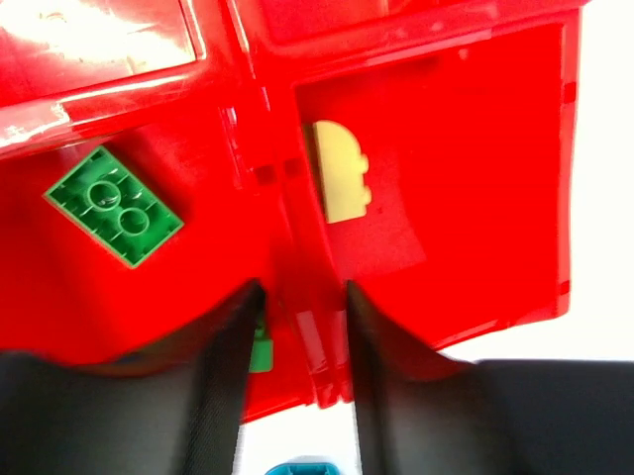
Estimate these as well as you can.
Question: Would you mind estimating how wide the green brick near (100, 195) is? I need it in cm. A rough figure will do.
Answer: 3 cm

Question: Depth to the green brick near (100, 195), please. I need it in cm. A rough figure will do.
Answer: 17 cm

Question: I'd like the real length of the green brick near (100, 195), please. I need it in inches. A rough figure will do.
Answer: 2 in

